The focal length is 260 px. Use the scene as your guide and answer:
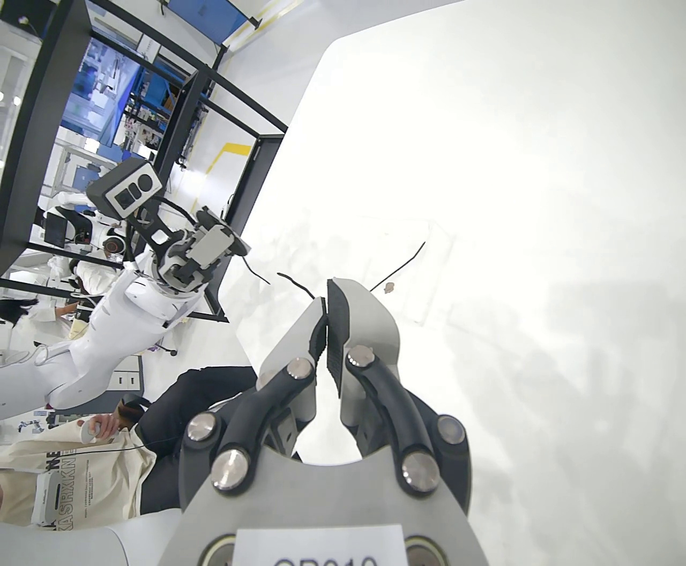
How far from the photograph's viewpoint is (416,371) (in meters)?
0.245

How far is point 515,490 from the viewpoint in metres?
0.174

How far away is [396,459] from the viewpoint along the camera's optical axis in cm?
6.0

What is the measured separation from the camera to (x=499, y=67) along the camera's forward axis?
0.251 metres

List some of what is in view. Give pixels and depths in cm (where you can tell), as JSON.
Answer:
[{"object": "clear plastic sheet", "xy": [434, 278]}, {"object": "thin black strip", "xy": [296, 280], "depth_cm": 40.7}]

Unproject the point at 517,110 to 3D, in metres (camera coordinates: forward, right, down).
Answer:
(0.229, 0.177, -0.169)

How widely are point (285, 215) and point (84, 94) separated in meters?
4.354

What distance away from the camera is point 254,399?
0.074m

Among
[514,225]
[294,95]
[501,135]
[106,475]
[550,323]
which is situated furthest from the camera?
[294,95]

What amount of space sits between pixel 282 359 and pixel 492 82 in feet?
1.142

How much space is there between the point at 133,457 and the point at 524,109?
4.172 feet

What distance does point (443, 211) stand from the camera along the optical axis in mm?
262

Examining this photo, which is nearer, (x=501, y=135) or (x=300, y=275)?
(x=501, y=135)

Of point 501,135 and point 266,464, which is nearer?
point 266,464

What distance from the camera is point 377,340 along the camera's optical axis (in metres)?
0.088

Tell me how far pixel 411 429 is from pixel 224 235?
0.226 m

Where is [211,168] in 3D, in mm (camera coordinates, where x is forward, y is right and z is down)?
(2940, -1405, -1361)

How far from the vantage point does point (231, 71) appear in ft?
11.836
